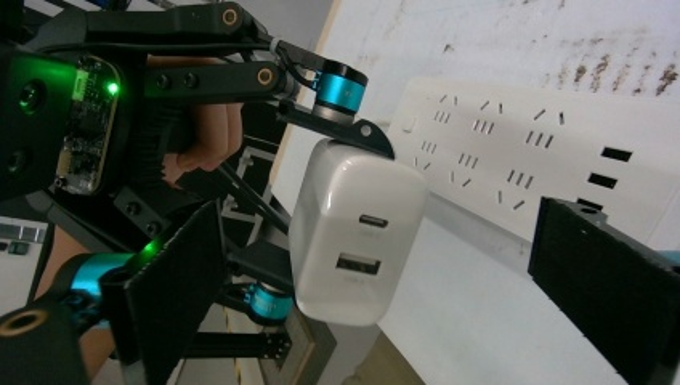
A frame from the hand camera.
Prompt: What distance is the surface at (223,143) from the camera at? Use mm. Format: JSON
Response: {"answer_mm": 175}

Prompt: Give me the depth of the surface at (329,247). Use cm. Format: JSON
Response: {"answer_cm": 8.0}

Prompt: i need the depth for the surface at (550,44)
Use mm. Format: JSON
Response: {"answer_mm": 242}

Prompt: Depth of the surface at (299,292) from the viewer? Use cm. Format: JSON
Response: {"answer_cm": 8.4}

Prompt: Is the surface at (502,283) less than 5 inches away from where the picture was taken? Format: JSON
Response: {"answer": false}

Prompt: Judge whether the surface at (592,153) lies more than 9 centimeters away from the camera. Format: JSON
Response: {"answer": true}

